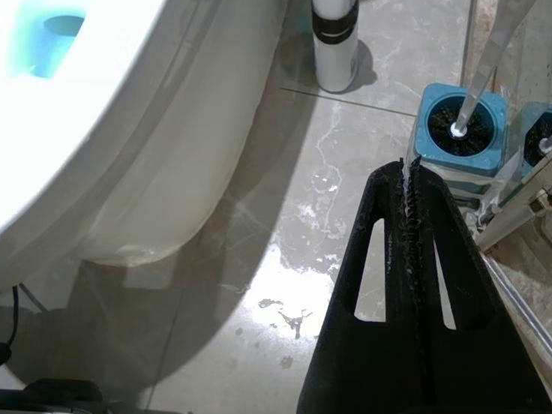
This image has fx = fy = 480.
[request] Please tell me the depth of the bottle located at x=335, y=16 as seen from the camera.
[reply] 58.3 centimetres from the camera.
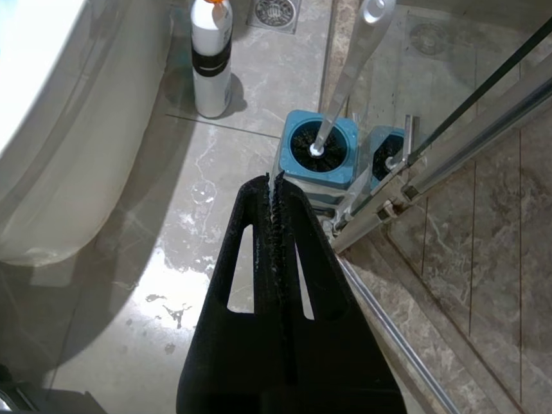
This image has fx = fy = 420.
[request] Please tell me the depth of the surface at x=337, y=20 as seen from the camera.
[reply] 81.4 centimetres from the camera.
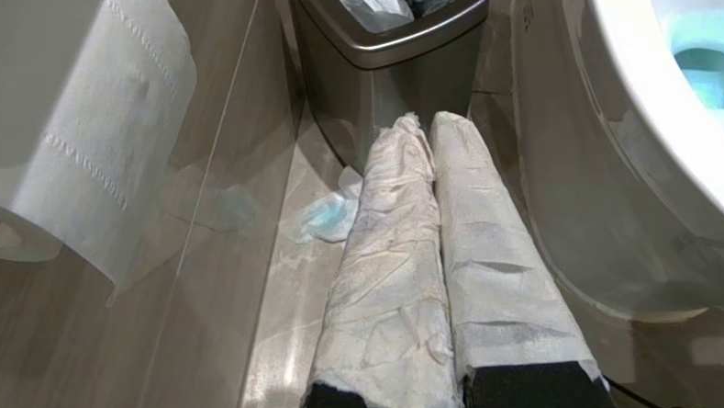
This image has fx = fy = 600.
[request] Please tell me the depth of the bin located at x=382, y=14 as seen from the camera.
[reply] 68.1 centimetres from the camera.
